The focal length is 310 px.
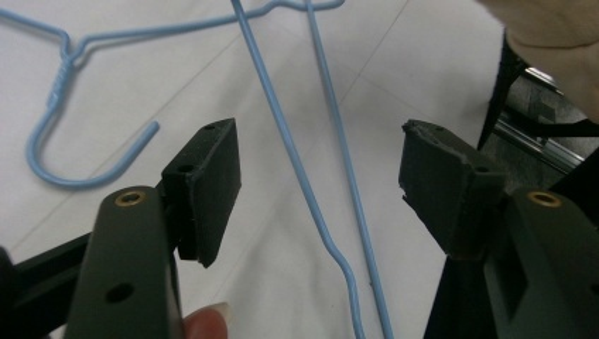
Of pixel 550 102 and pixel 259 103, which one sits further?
pixel 550 102

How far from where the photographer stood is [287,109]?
0.212 metres

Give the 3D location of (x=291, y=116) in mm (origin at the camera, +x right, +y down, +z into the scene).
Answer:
(-5, -36, 210)

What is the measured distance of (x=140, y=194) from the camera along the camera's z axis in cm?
7.4

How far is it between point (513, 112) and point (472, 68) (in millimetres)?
1166

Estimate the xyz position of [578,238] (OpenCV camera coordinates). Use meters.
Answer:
(0.057, 0.014, 0.062)

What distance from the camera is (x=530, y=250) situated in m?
0.062

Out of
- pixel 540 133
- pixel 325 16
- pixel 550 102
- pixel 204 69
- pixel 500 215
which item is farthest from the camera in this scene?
pixel 550 102

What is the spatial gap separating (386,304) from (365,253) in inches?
1.16

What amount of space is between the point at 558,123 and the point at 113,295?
5.383 ft

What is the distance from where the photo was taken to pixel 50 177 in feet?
0.516

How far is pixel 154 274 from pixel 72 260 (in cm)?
2.9

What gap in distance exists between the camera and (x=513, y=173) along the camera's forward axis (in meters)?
1.107

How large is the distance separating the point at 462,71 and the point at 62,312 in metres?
0.307

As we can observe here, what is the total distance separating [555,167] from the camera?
3.823ft

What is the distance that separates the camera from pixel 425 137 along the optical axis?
0.329ft

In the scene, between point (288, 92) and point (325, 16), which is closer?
point (288, 92)

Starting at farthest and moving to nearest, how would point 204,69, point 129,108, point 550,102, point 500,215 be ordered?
1. point 550,102
2. point 204,69
3. point 129,108
4. point 500,215

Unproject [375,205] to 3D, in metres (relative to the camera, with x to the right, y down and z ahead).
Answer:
(0.048, 0.023, 0.196)

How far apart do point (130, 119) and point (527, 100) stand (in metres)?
1.531

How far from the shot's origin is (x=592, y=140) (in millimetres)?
1243

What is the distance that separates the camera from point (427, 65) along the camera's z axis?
0.263 metres

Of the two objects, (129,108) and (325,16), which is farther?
(325,16)
